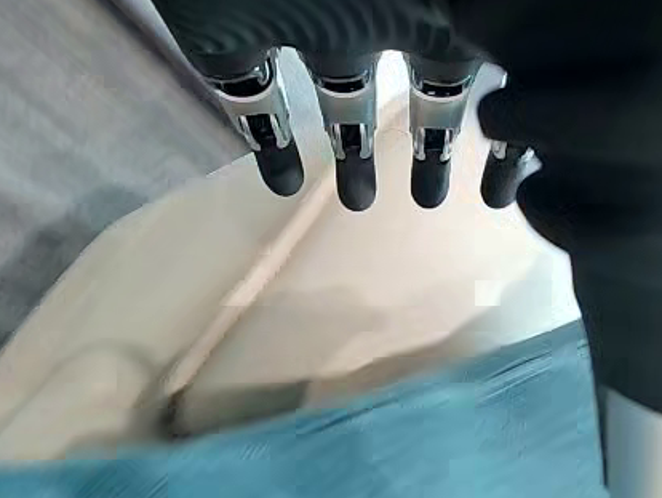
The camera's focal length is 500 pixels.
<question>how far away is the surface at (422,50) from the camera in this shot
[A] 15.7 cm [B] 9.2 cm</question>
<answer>B</answer>
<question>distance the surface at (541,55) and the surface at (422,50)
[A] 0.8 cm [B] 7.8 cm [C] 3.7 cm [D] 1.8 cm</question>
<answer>C</answer>
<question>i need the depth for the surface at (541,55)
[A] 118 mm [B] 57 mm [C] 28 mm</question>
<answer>B</answer>
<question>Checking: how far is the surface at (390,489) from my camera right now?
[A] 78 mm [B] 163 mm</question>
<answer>B</answer>
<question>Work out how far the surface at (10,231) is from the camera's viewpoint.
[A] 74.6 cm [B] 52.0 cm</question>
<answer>A</answer>
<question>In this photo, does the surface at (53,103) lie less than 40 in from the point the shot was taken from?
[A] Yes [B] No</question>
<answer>A</answer>
